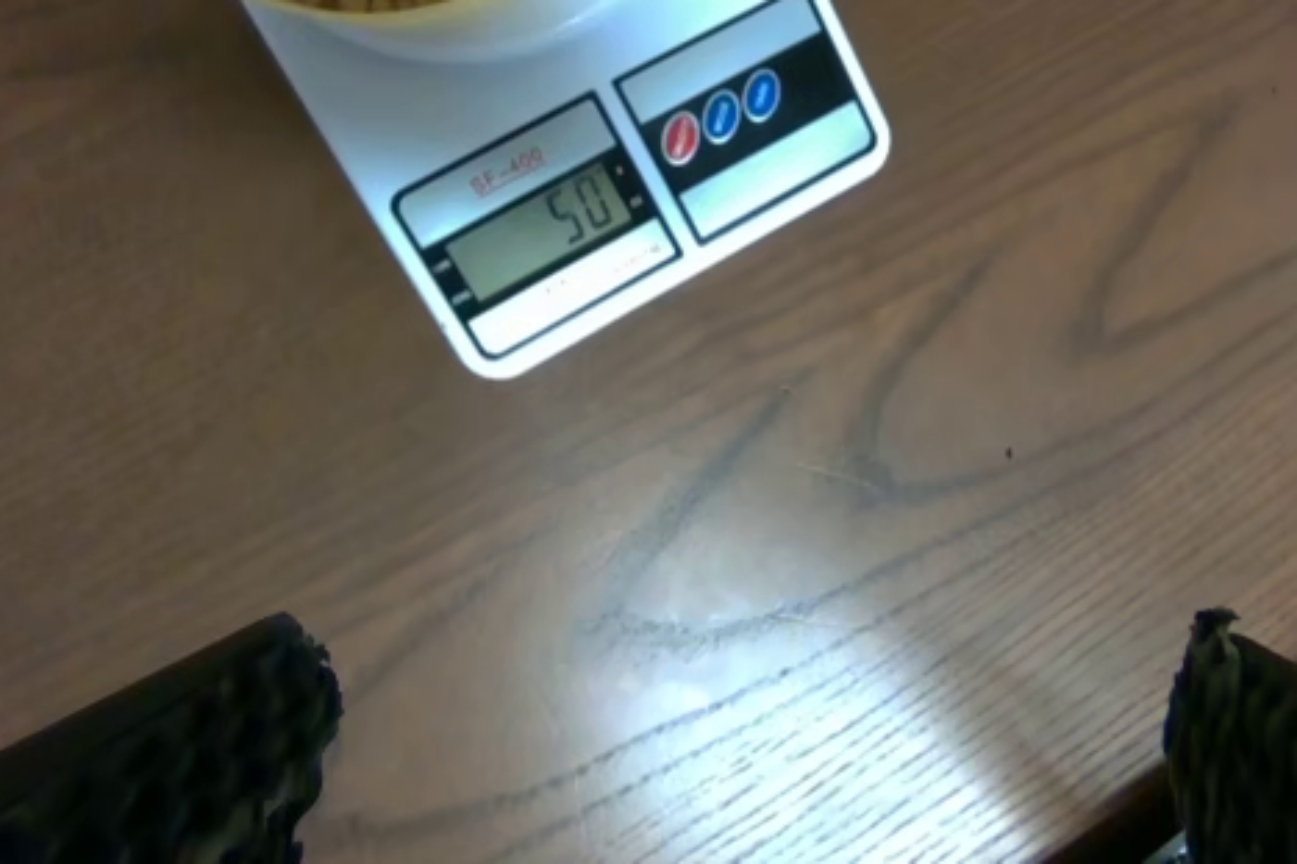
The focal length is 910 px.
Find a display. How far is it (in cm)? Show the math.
Location: (565, 220)
Opposite edges: (462, 273), (618, 192)
Span in pixels = sqrt((618 - 462)^2 + (273 - 192)^2) = 176 px
True span ≈ 5.1 cm
Distance from the camera = focal length * true span / span in pixels = 910 * 5.1 / 176 = 26.4 cm
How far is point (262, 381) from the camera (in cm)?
27.1
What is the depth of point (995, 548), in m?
0.319
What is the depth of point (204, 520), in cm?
26.8
